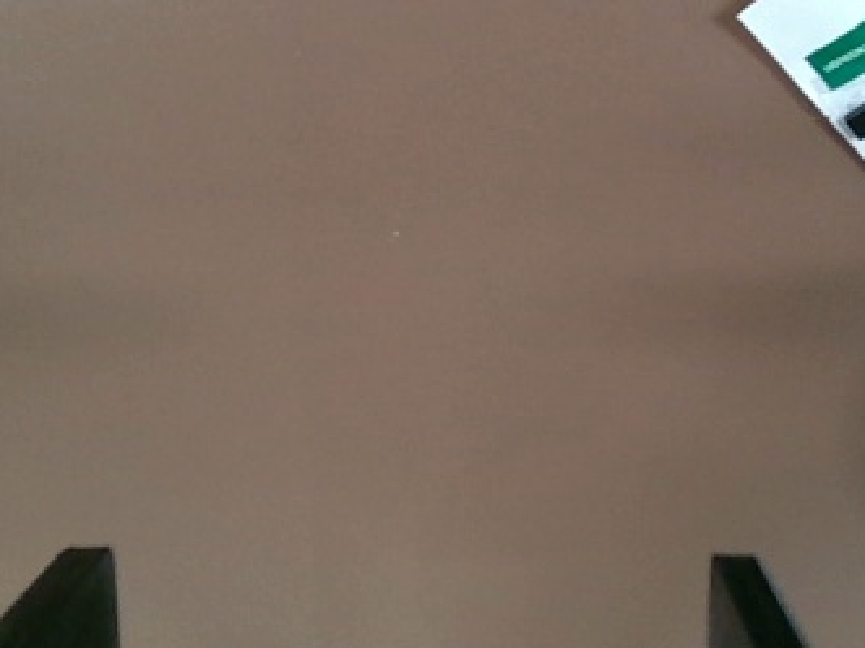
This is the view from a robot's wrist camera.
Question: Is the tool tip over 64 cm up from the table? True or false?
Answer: false

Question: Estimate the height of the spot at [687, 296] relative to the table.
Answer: approx. 0.0 cm

